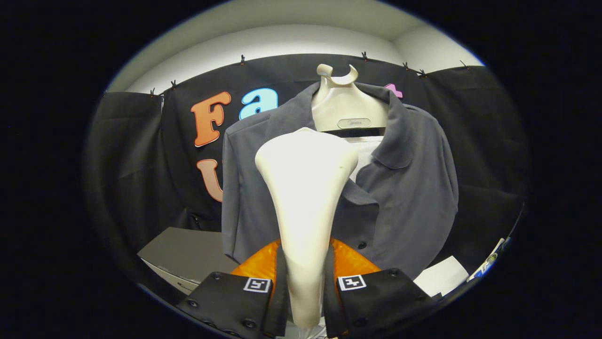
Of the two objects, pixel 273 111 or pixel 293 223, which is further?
pixel 273 111

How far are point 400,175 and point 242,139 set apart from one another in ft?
0.821

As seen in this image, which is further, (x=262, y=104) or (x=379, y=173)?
(x=262, y=104)

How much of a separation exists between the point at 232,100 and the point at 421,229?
108.3 centimetres

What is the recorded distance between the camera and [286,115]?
0.659 feet

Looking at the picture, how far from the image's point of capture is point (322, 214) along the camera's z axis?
0.112m

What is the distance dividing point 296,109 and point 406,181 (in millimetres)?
207

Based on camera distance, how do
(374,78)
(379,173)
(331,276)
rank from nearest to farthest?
(331,276)
(379,173)
(374,78)

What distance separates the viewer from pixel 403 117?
0.586ft

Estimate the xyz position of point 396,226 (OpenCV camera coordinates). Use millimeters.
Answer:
(153, 105, 205)

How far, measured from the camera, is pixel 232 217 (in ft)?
0.639

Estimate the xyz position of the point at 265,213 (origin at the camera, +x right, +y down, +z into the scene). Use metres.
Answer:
(-0.059, 0.070, 0.210)

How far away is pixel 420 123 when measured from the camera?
19.1 centimetres

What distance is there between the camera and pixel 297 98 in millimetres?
203

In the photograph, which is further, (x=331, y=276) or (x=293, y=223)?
(x=293, y=223)

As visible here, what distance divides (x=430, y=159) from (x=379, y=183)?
0.384ft

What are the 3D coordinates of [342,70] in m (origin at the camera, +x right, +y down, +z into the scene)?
(0.244, -0.760, 0.752)

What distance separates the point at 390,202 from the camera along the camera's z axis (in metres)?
0.202

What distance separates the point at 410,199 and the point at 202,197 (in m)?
1.169

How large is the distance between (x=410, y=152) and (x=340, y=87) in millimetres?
161

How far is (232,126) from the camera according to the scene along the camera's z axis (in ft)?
0.727

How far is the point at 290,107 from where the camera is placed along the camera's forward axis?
20.3cm

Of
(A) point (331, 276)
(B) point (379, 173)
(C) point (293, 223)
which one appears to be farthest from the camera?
(B) point (379, 173)
